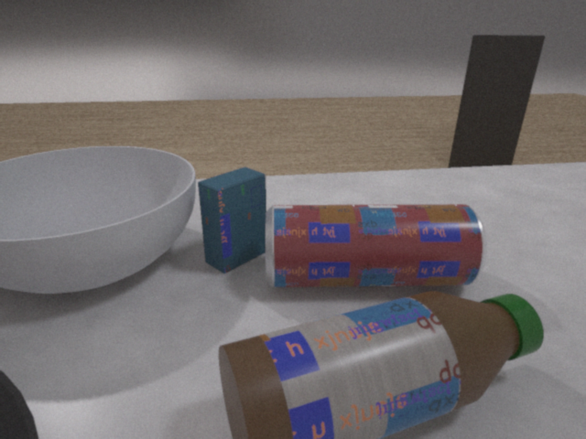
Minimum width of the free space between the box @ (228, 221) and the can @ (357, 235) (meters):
0.009
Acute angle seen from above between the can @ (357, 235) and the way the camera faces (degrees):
88
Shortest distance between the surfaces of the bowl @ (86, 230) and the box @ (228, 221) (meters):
0.006
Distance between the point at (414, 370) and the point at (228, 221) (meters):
0.156
